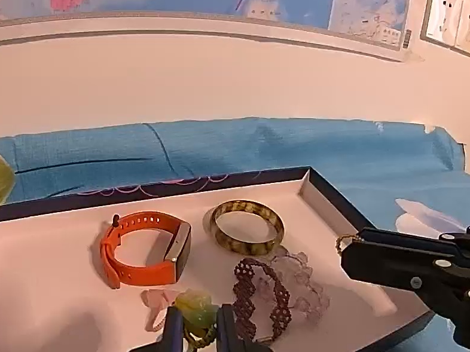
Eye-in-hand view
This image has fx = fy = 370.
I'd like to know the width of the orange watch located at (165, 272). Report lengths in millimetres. 62 mm
